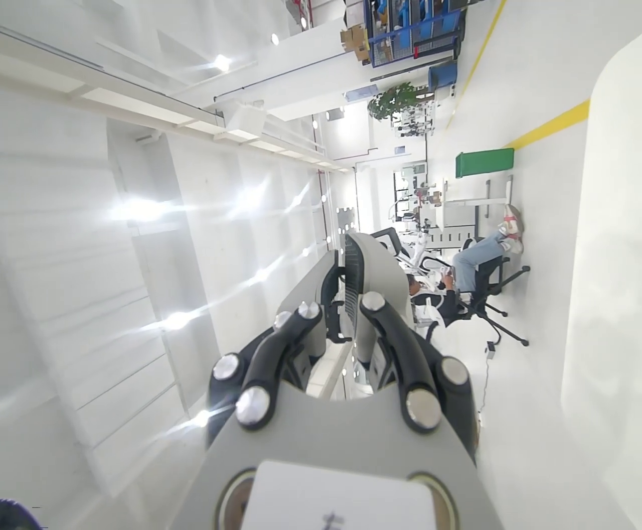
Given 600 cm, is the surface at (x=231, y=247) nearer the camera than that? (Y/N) Y
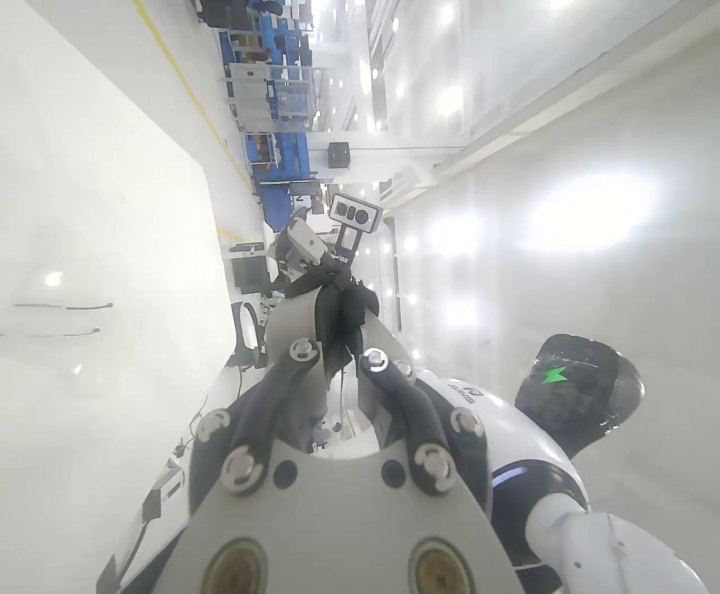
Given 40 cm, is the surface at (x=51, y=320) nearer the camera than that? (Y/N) Y
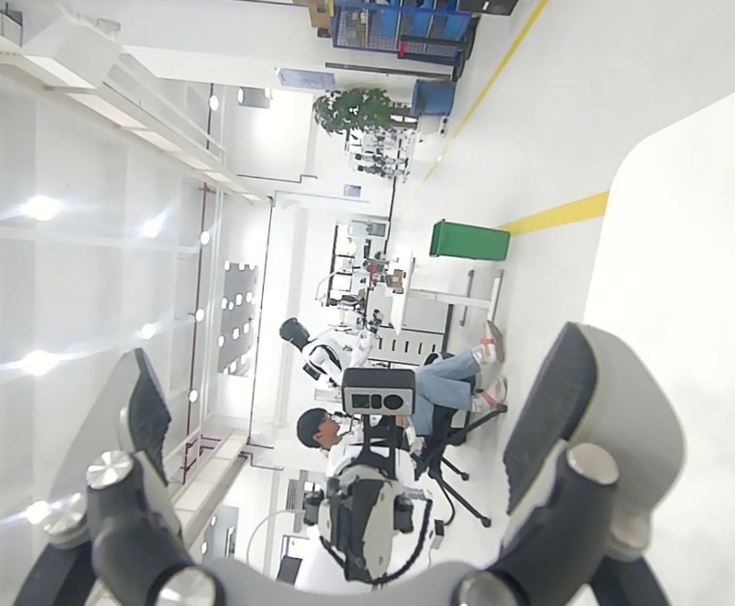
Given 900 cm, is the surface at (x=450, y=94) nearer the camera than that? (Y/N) Y
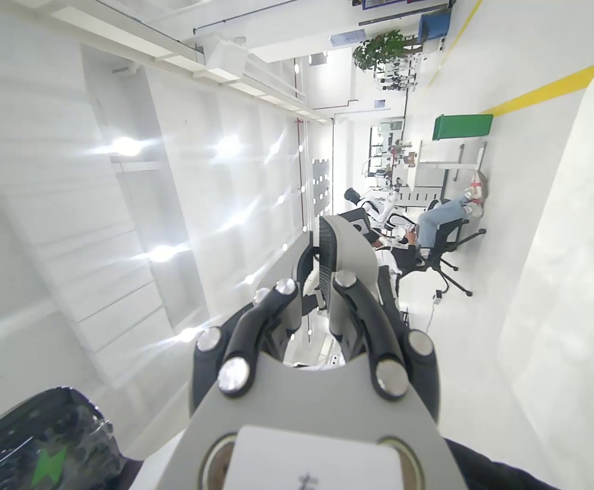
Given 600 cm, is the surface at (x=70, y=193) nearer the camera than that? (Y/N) Y
